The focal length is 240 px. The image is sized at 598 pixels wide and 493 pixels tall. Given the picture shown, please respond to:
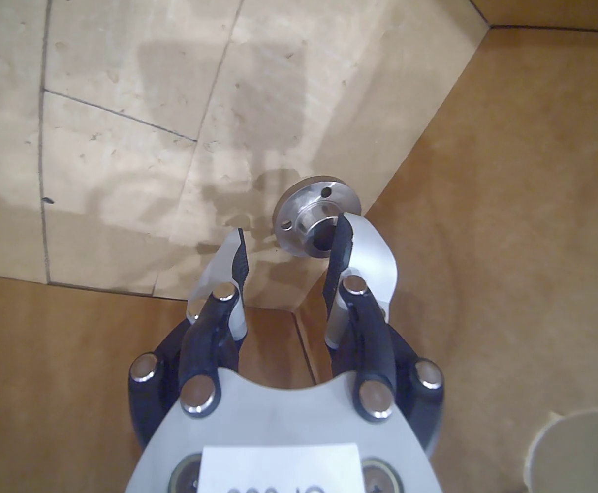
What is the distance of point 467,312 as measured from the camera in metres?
0.099

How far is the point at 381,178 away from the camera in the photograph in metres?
0.146

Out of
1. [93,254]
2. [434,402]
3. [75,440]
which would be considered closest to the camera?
[434,402]

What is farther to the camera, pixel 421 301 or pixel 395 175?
pixel 395 175

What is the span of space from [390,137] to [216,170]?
0.323 feet

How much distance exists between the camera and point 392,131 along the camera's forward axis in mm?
128

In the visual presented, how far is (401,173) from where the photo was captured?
0.141m

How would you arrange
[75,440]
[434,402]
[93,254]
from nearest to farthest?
[434,402] < [75,440] < [93,254]

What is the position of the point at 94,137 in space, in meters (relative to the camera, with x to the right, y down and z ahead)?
(-0.088, -0.047, 0.092)

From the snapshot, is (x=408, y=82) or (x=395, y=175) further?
(x=395, y=175)

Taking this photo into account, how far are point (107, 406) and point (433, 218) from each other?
182 mm

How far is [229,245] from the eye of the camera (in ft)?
0.351

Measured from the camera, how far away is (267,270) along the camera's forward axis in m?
0.173

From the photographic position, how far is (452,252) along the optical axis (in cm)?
10.8

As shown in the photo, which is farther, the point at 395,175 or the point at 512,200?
the point at 395,175

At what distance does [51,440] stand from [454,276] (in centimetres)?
18.5

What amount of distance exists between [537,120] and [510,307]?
0.244ft

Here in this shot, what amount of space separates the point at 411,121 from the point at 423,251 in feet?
0.240

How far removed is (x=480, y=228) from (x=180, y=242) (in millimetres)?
154

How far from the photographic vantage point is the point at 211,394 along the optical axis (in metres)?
0.058

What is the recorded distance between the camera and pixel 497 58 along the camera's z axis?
0.325 feet

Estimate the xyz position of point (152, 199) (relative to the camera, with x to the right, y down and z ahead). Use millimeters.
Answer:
(-76, -24, 117)

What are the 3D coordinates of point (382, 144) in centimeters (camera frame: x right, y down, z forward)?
(4.8, -5.9, 13.2)
